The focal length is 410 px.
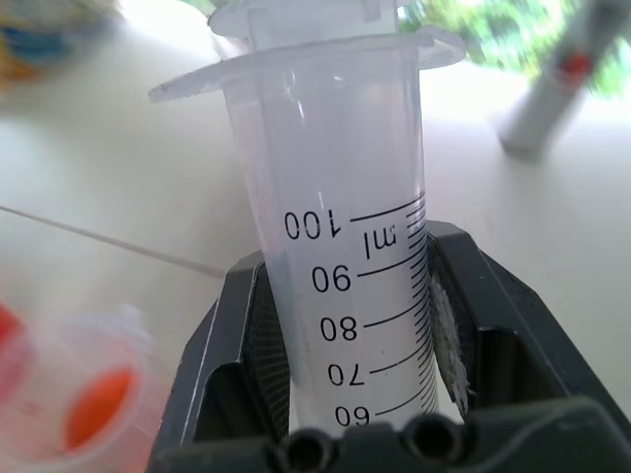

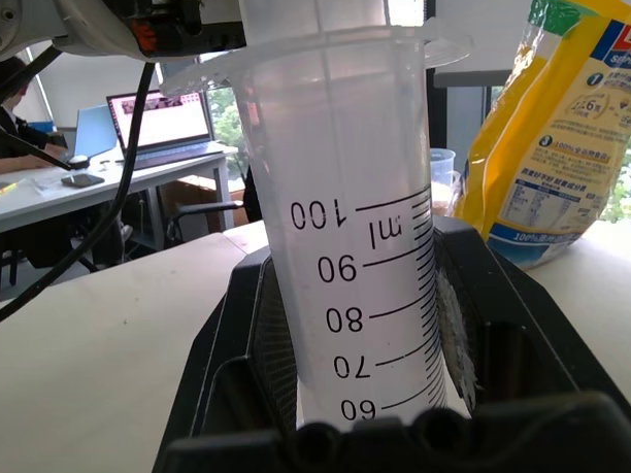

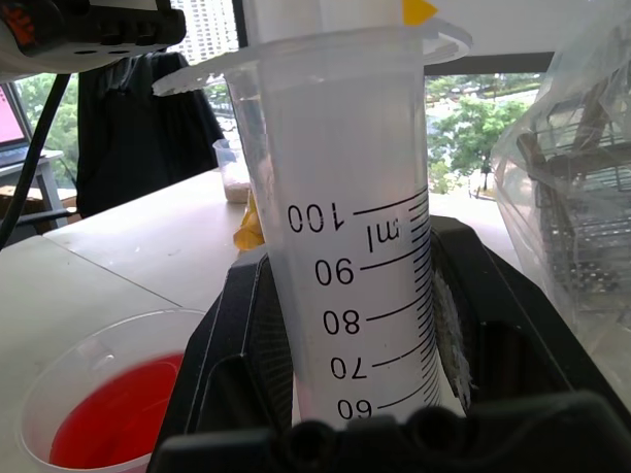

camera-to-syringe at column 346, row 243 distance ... 7.0 cm
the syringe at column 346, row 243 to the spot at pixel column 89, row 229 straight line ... 60.9 cm
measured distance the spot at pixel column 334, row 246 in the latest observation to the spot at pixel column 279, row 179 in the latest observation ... 1.5 cm
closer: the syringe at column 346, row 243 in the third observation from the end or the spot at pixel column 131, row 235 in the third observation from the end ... The syringe at column 346, row 243 in the third observation from the end
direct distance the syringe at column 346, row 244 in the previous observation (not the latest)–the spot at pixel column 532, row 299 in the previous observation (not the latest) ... 3.1 cm
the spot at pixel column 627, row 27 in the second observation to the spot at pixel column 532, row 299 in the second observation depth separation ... 20.7 cm
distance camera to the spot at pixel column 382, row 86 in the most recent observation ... 6.5 cm
